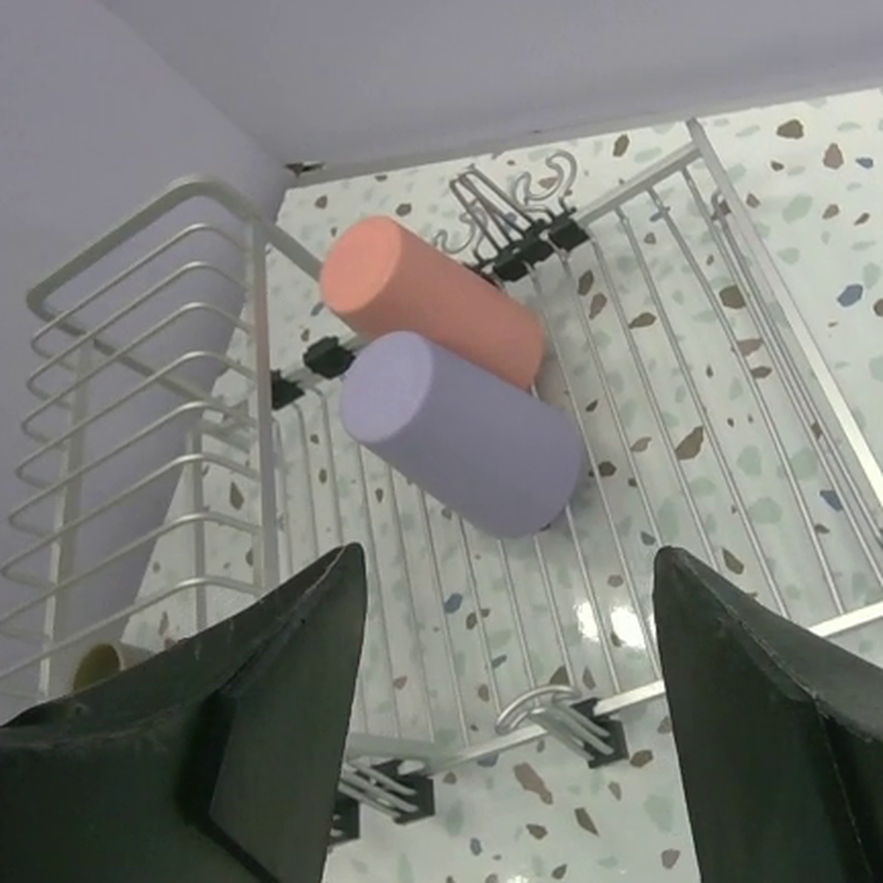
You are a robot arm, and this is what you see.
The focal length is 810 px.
The gap from the gripper tips to the orange-red cup located at x=387, y=283 is around 30.4 centimetres.
The side of the gripper that the dish rack located at x=728, y=448 is on is the right.
The dish rack located at x=728, y=448 has a depth from the camera of 48.0 centimetres.
